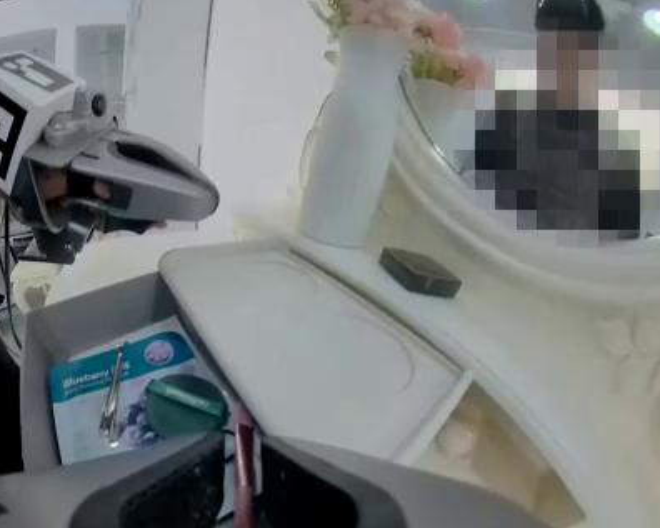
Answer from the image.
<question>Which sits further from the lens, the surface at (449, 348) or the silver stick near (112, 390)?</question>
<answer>the surface at (449, 348)</answer>
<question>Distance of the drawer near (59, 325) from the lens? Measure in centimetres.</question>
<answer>12 cm</answer>
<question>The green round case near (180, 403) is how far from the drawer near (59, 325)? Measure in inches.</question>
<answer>5 in</answer>
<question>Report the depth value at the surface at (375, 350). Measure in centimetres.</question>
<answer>17 cm</answer>
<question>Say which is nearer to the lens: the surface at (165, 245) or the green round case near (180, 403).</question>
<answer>the green round case near (180, 403)</answer>
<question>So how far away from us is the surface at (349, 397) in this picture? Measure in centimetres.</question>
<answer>13 cm</answer>
